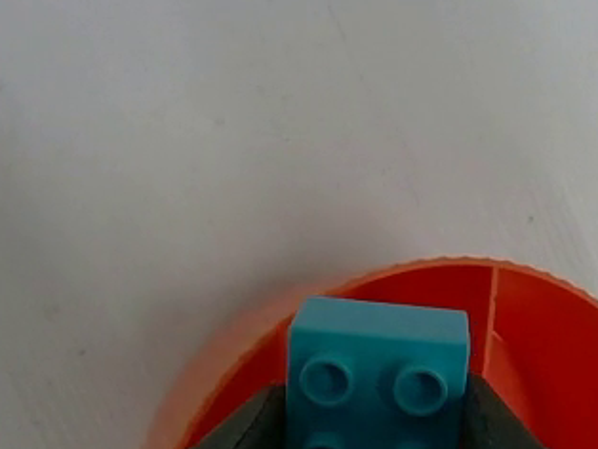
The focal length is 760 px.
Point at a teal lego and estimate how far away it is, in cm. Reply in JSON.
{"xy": [374, 370], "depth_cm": 12.9}
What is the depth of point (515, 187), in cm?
29.3
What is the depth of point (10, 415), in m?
0.23
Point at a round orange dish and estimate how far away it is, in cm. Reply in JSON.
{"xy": [536, 324], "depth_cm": 21.9}
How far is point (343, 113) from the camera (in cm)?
26.7
